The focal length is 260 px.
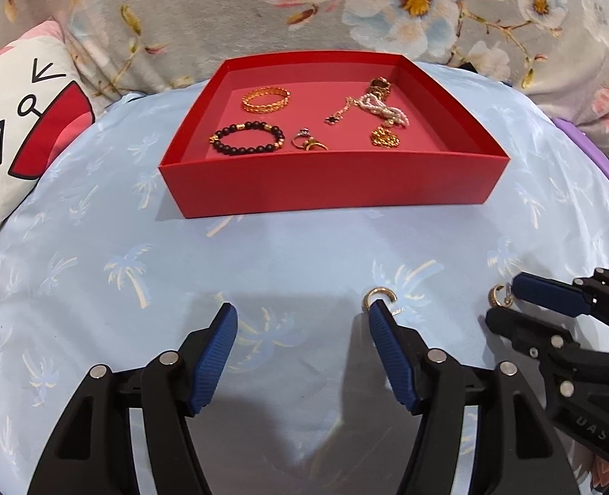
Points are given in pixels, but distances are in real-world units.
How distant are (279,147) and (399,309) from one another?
0.536ft

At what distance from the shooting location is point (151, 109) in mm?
285

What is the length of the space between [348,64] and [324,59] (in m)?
0.03

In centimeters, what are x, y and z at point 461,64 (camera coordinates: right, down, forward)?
(32.8, -37.4, 36.7)

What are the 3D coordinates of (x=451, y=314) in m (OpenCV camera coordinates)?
(0.081, 0.038, 0.124)

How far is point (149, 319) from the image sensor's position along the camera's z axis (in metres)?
0.13

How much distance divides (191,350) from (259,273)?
0.07 m

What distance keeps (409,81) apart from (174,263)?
0.33 metres

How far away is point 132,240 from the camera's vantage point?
162 mm

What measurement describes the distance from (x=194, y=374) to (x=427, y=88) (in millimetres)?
318

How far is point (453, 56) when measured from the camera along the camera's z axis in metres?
0.35

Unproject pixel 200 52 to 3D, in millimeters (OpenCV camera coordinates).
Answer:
(-178, -332, 328)

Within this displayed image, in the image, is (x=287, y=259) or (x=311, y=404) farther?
(x=287, y=259)

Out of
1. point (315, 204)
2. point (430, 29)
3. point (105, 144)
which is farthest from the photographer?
point (430, 29)

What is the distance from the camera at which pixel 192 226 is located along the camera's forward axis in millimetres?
168

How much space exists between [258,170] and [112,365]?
142 mm

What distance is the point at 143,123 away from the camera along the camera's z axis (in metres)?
0.27

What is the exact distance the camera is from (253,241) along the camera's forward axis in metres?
0.16

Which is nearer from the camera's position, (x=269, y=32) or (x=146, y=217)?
(x=146, y=217)

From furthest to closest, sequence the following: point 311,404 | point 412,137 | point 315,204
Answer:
1. point 412,137
2. point 315,204
3. point 311,404

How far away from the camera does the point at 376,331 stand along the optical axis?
10.8 centimetres

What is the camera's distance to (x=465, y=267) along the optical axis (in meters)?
0.14

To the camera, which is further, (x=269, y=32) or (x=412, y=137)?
(x=269, y=32)
